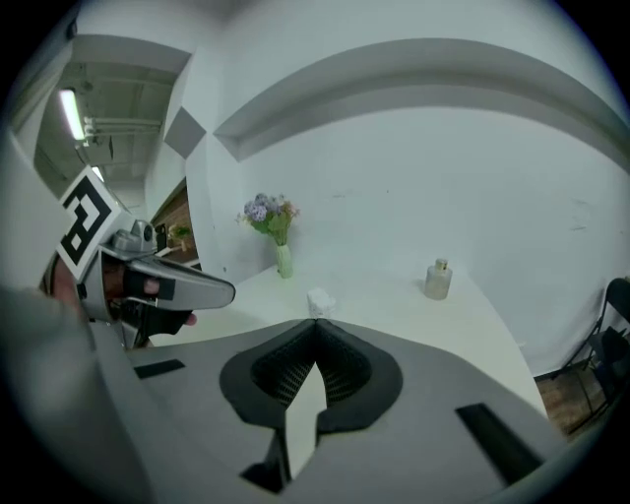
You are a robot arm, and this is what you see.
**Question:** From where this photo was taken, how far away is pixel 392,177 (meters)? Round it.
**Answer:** About 0.42 meters.

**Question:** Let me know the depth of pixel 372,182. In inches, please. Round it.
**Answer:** About 18 inches from the camera.

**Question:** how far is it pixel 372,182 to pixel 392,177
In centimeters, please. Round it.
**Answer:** Somewhere around 7 centimeters.

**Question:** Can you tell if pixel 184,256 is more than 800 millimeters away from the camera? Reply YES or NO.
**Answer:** YES.

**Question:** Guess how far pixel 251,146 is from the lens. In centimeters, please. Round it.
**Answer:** About 66 centimeters from the camera.

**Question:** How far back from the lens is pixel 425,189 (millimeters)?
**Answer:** It's roughly 383 millimeters from the lens.

